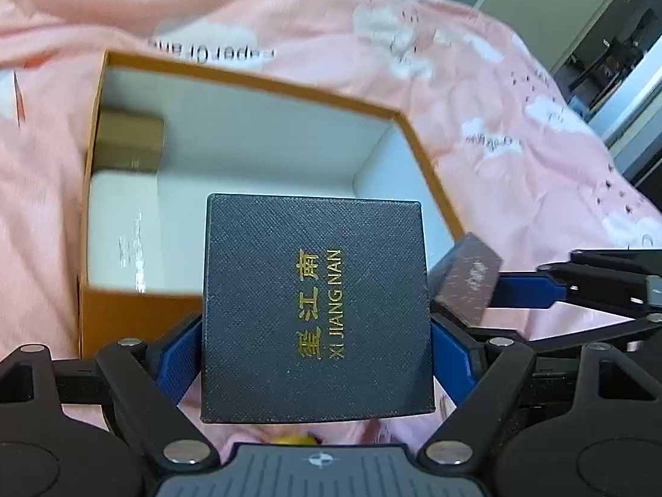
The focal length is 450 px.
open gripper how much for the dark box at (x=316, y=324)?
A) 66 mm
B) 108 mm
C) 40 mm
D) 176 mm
A
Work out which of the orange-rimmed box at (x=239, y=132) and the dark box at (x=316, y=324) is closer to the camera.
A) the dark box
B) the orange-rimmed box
A
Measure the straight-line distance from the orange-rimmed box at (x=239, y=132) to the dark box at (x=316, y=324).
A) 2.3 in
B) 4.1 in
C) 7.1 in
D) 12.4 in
D
